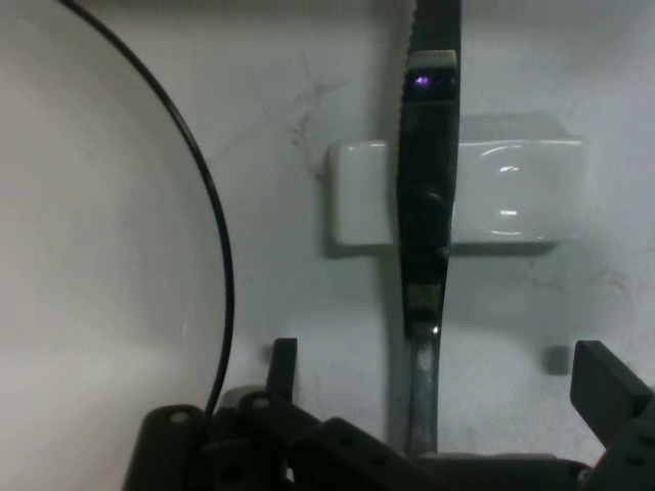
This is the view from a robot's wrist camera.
Would you say the knife at x=424, y=234 sits under 5.3 inches away from the camera?
Answer:
No.
What's the as-the-crow-flies distance from the point at x=90, y=54 to the knife at x=424, y=234?
Answer:
Roughly 4.3 inches.
How far off is the point at x=112, y=215 from whoever took this picture?
Answer:
Roughly 7.5 inches.
The point at x=313, y=341 — depth?
Answer:
Roughly 7.9 inches.
I want to know how far the point at x=625, y=316 is from the camera.
Answer:
Roughly 7.8 inches.
How far is the point at x=313, y=341 from the point at x=625, y=316?
Answer:
Roughly 3.9 inches.
